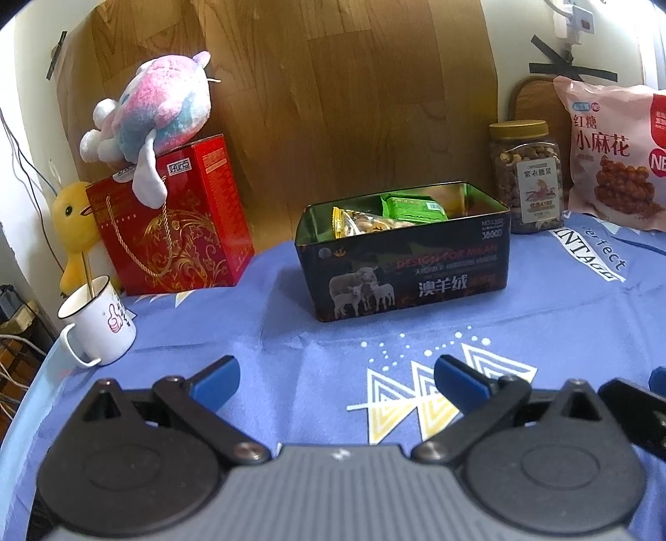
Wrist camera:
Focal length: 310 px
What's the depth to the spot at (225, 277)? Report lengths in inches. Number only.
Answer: 15.4
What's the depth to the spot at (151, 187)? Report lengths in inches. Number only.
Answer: 11.4
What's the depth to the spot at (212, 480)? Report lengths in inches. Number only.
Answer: 1.8
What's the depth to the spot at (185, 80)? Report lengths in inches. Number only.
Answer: 10.7
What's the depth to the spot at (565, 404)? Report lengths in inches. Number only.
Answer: 2.8
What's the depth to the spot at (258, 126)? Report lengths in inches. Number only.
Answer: 15.6
